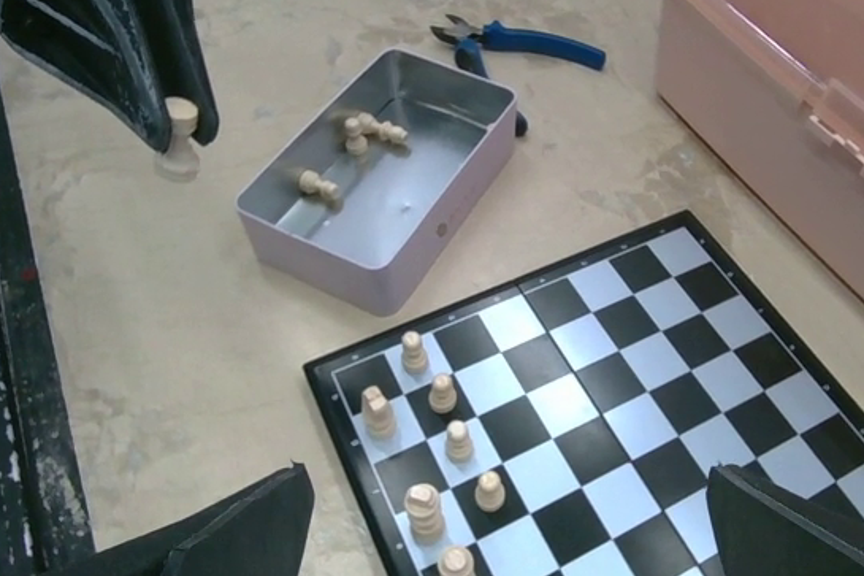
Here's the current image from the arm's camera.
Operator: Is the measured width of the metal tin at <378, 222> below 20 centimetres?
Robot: yes
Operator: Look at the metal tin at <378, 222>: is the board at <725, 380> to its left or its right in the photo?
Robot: right
